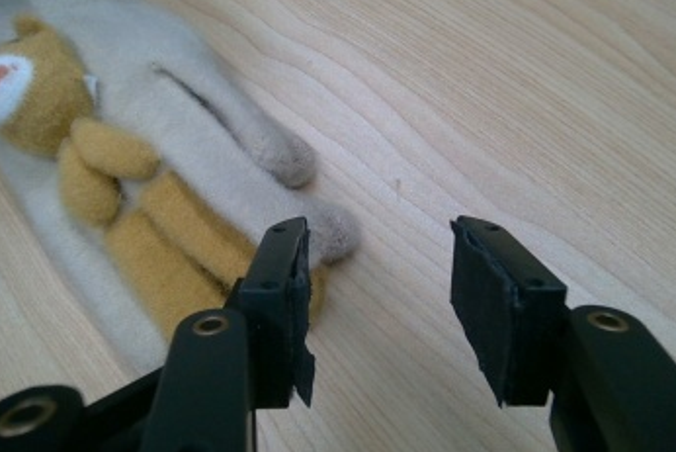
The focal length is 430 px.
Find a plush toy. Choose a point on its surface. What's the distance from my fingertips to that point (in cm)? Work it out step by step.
Where the fingertips would meet: pixel (378, 253), depth ≈ 11.2 cm
Plush toy: pixel (151, 182), depth ≈ 15.2 cm
Forward = object depth - fingertip depth = 15.2 - 11.2 = 4.0 cm
Right of the fingertips ≈ -7.8 cm
Down from the fingertips ≈ -2.2 cm
Total distance = sqrt(forward^2 + right^2 + down^2) = sqrt(4.0^2 + (-7.8)^2 + (-2.2)^2) = 9.0 cm
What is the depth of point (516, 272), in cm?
7.4
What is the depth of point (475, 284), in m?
0.089
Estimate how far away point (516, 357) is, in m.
0.073
